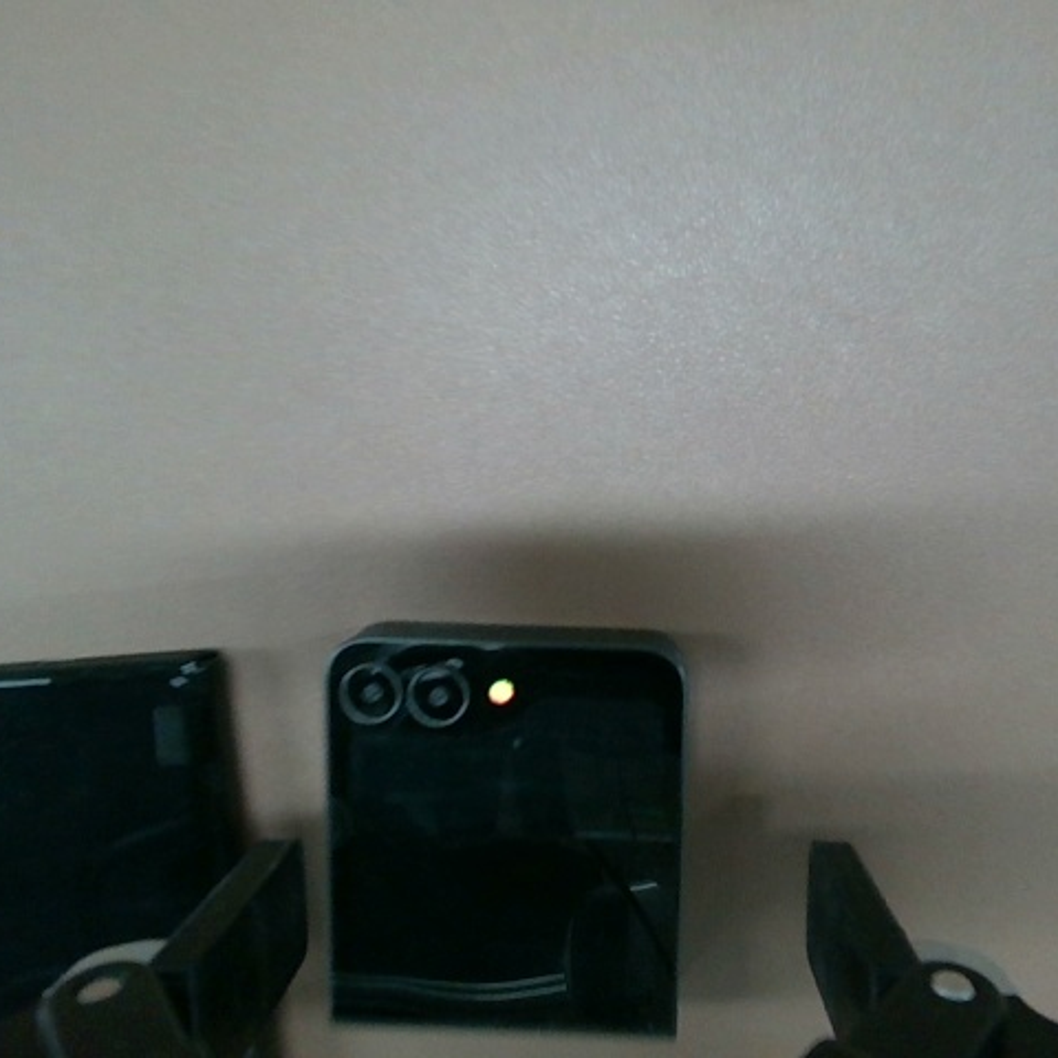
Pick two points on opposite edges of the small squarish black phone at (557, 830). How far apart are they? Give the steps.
Real size: about 6.8 cm
Edge pixels: (329, 824), (682, 834)
Apparent size = sqrt((682 - 329)^2 + (834 - 824)^2) = 353 px
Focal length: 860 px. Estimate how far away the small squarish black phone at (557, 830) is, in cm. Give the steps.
Distance = focal length * real size / apparent size = 860 * 6.8 / 353 = 16.6 cm
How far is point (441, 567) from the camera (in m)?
0.17
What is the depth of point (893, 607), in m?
0.17
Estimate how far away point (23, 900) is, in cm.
17.9
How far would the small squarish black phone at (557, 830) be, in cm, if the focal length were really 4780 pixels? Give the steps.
Distance = focal length * real size / apparent size = 4780 * 6.8 / 353 = 92.1 cm
